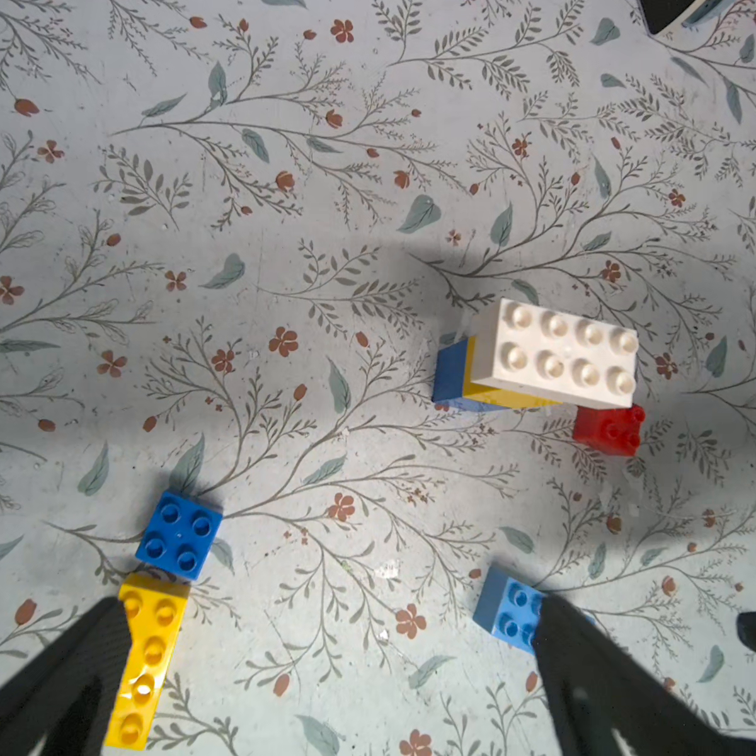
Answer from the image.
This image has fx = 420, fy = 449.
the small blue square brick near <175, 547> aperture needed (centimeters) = 3.1
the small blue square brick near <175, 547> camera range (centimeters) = 20.7
